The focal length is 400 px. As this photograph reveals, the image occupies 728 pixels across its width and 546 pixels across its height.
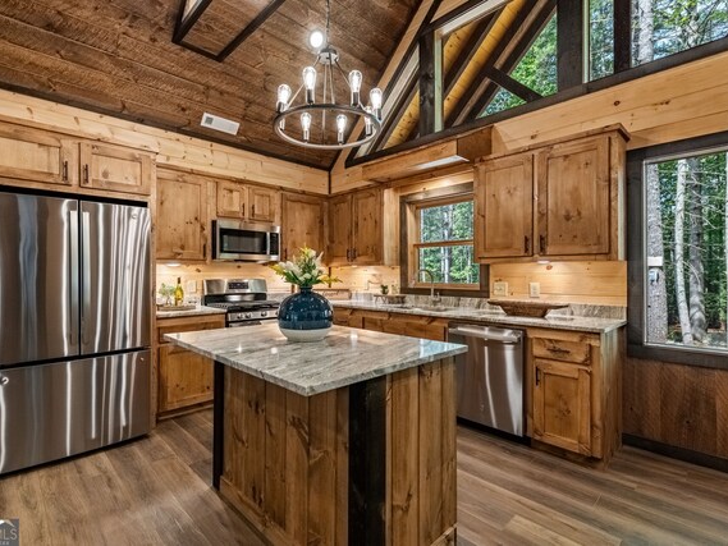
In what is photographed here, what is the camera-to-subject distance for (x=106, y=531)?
195cm

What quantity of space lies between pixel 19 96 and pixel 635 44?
16.2 ft

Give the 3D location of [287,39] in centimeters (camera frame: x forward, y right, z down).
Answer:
(394, -77, -233)

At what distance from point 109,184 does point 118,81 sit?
1209mm

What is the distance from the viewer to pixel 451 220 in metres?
4.43

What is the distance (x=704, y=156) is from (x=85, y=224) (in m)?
4.38

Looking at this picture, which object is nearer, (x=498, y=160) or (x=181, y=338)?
(x=181, y=338)

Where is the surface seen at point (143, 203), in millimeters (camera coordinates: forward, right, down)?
(3210, -1819, -569)

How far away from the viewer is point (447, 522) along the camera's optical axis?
75.9 inches

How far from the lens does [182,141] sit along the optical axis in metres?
4.19

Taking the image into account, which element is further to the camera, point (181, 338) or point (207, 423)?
point (207, 423)

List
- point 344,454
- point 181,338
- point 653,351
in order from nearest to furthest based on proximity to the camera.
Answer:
point 344,454, point 181,338, point 653,351

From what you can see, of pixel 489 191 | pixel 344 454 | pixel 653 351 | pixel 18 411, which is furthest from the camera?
pixel 489 191

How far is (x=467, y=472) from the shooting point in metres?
2.63

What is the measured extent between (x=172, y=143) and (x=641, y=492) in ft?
15.8

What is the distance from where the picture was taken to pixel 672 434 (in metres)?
2.90

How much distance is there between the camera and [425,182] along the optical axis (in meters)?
4.43

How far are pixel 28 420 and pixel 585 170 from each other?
423 centimetres

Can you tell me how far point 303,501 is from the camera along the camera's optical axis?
69.3 inches

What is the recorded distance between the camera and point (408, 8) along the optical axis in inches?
175

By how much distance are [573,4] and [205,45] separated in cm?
322

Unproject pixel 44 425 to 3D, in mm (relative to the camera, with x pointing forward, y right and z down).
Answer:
(2581, -2149, 1022)
